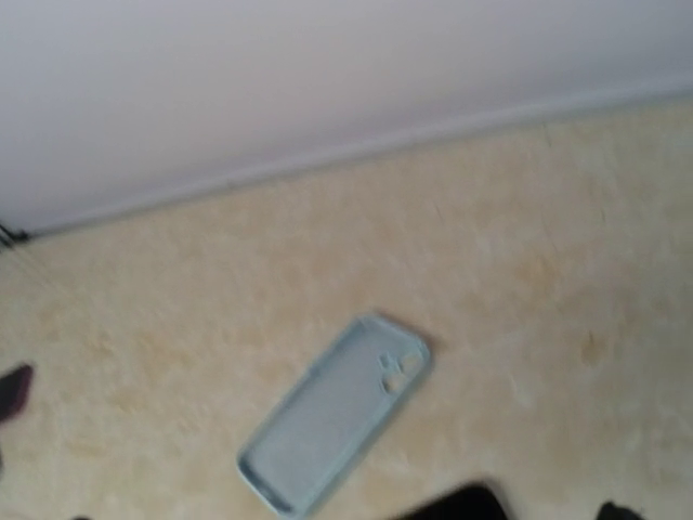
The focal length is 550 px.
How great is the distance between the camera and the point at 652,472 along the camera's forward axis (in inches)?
10.30

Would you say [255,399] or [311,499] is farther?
[255,399]

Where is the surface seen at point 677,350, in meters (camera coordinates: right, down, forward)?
(0.201, 0.054, 0.297)

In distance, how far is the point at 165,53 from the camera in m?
0.548

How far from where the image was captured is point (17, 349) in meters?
0.643

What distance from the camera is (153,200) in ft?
2.383

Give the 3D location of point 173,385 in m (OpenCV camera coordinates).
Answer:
(-0.148, 0.110, 0.471)

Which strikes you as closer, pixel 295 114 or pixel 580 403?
pixel 580 403

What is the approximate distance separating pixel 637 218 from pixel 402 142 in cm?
26.2

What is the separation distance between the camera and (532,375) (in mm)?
333

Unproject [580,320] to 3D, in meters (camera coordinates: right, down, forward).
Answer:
(0.156, 0.039, 0.341)

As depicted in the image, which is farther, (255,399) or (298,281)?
(298,281)

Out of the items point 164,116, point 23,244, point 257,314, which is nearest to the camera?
point 257,314

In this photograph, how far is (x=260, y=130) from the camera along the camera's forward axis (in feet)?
1.991

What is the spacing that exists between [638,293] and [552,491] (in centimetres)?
14.1

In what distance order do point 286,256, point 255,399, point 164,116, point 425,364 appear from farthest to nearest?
point 164,116 > point 286,256 > point 255,399 > point 425,364

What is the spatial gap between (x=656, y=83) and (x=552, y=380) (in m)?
0.308

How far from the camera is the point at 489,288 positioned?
0.391 metres

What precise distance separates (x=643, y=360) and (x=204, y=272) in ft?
1.362

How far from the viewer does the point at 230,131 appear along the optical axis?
2.023 ft

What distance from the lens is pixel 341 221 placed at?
0.514m

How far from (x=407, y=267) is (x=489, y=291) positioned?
76mm

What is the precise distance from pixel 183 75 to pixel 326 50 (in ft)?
0.543
